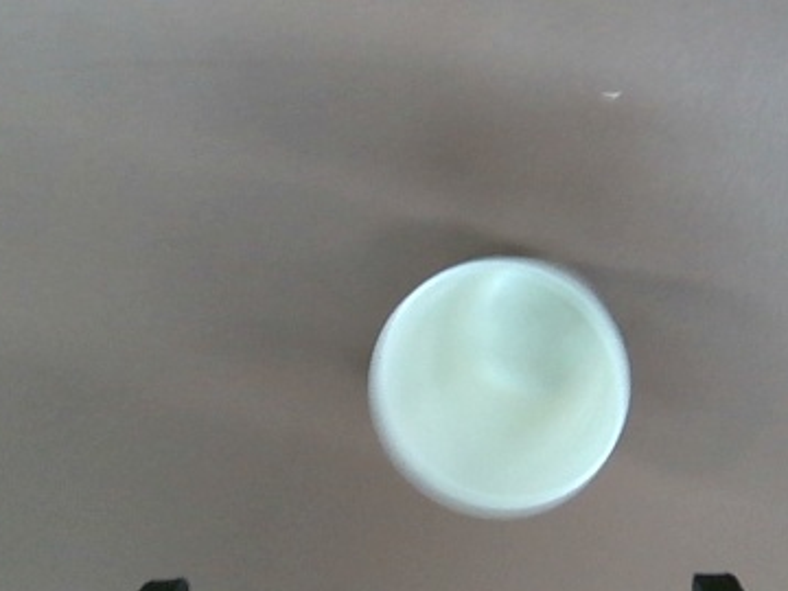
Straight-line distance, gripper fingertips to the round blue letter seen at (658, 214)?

Not in the image.

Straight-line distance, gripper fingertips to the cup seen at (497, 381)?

About 169 mm.

